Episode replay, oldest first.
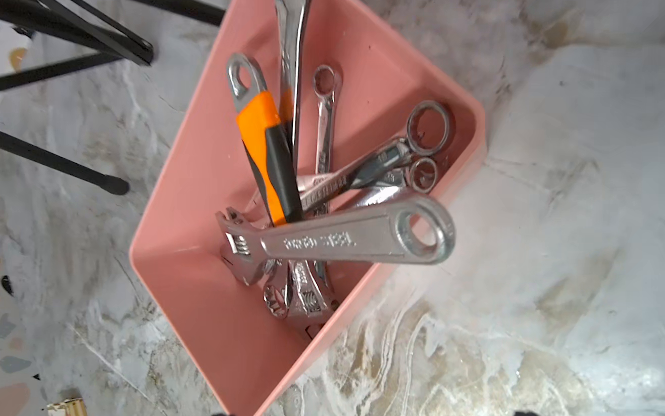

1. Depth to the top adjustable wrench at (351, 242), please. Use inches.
6.3
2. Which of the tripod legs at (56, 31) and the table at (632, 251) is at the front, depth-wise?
table
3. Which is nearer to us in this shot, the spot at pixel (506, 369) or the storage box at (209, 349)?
spot at pixel (506, 369)
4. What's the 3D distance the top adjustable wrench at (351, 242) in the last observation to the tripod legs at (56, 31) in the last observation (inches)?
12.4
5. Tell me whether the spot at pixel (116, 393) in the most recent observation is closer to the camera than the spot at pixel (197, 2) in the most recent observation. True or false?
false
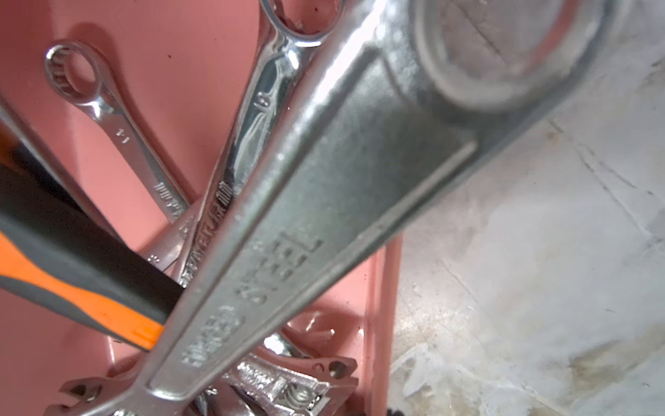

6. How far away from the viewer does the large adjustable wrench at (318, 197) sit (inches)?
2.3
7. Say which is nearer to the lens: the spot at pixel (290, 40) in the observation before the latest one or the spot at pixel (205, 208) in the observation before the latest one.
spot at pixel (290, 40) in the observation before the latest one
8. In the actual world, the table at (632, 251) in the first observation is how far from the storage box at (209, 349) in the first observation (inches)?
10.8
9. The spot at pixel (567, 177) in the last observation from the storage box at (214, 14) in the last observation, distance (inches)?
6.0
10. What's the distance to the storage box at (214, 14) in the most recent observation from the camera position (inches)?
5.6
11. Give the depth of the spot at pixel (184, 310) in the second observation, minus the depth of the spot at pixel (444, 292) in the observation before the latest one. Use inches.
-5.3
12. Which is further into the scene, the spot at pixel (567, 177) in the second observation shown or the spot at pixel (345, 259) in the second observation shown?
spot at pixel (567, 177) in the second observation shown
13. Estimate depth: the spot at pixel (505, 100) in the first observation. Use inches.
7.9
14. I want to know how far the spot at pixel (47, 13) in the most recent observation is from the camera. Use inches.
5.9
